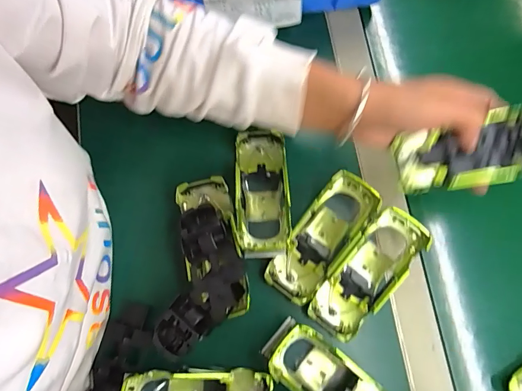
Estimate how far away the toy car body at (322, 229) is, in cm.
36.5
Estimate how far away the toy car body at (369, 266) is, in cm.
35.8
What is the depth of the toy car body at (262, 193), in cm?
37.6
